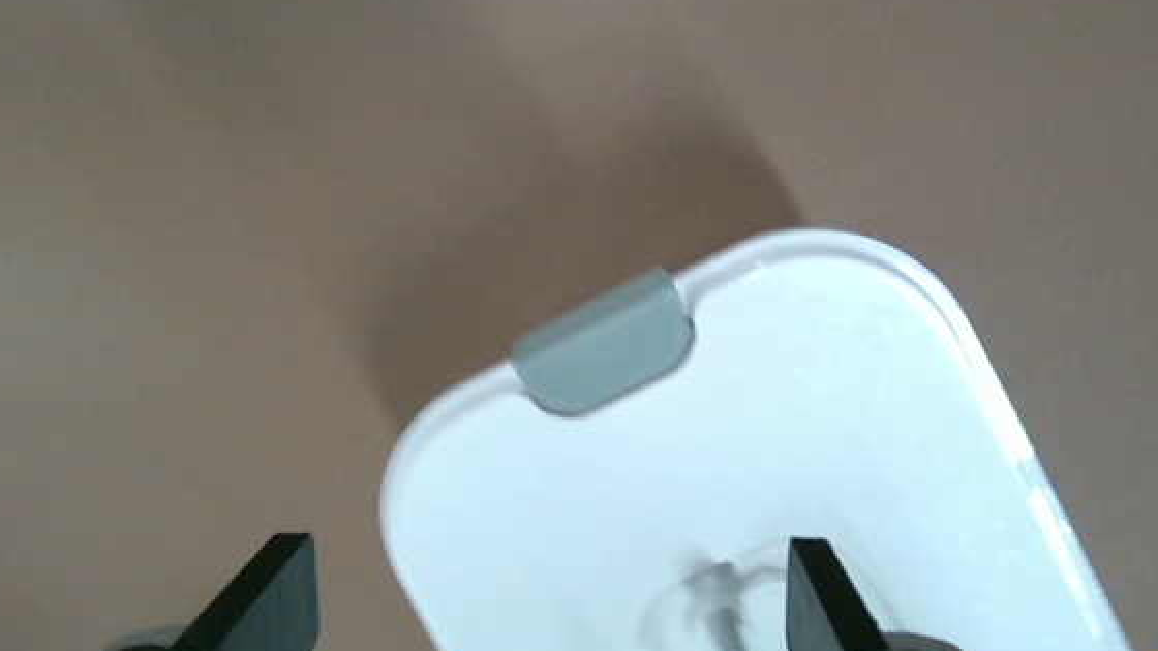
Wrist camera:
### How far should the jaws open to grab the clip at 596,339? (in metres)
around 0.036 metres

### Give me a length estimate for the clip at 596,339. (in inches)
around 2.5 inches

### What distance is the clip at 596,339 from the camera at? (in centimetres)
around 28.0 centimetres

